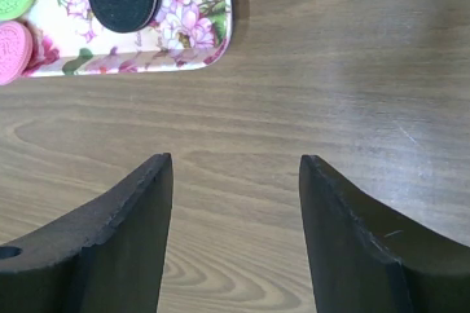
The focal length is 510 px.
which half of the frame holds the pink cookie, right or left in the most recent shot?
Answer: Left.
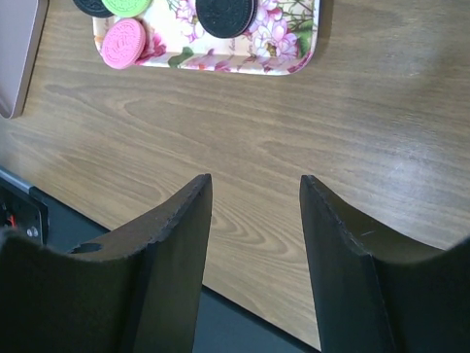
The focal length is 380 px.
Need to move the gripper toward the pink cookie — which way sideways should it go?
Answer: Left.
